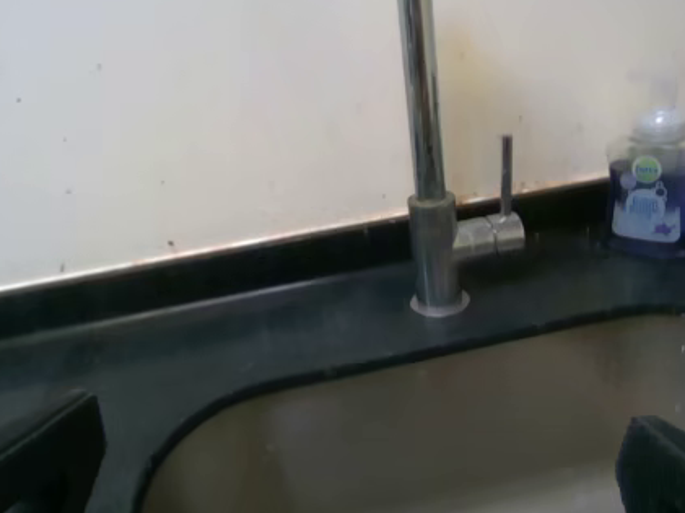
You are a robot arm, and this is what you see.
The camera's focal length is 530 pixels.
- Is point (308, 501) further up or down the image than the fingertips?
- Down.
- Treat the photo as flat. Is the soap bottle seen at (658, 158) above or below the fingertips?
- Above.
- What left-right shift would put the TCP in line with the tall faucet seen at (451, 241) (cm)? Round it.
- Right: 7 cm.
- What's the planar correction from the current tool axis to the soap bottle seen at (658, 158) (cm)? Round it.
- Right: 25 cm, down: 7 cm.
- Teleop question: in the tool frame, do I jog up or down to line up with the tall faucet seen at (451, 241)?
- Down.
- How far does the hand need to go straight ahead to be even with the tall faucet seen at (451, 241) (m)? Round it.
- 0.30 m.
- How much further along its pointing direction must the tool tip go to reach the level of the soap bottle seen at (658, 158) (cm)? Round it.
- 37 cm.
